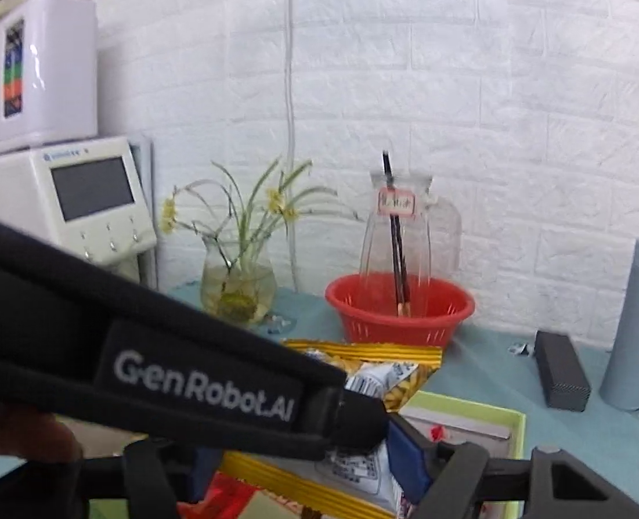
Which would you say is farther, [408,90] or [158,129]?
[158,129]

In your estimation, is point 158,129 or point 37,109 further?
point 158,129

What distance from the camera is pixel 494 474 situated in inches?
3.14

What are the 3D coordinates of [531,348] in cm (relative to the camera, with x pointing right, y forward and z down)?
(29.2, 53.2, 11.2)

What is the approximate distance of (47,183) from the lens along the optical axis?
0.584 metres

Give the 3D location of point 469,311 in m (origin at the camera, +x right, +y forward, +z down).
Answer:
(0.176, 0.485, 0.057)

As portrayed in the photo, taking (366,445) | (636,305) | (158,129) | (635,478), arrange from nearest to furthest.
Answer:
1. (366,445)
2. (635,478)
3. (636,305)
4. (158,129)

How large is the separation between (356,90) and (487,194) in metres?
0.236

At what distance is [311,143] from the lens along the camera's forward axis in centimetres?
64.4

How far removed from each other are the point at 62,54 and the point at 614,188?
884 millimetres

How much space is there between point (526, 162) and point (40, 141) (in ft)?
2.444

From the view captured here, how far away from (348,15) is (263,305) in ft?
1.464

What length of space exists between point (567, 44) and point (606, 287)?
336mm

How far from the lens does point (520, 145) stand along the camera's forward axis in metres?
0.523

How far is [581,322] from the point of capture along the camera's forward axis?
535 millimetres

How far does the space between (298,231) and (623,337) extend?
0.493 metres

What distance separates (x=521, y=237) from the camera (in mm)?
550

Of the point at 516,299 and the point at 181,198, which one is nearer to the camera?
the point at 516,299

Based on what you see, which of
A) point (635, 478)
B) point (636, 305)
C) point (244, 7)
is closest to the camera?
point (635, 478)

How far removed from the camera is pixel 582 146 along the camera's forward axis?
0.487 meters

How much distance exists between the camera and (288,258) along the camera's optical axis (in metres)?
0.706

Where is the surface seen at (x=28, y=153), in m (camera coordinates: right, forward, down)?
(-0.459, 0.565, -0.187)

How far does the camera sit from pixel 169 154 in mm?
752
